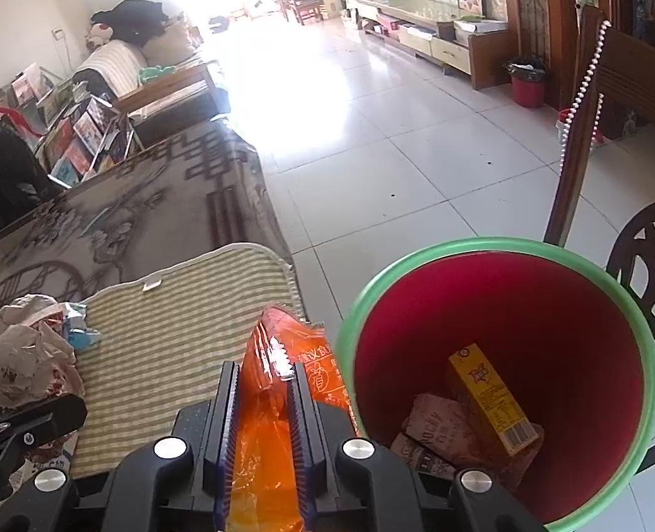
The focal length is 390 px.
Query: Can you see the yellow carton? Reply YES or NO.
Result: YES.
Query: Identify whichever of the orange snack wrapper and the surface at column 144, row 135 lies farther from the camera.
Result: The surface at column 144, row 135, it's more distant.
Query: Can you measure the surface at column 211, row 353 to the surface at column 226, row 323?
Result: I'd say 35 mm.
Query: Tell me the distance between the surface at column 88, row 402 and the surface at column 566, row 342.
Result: 473 mm or so.
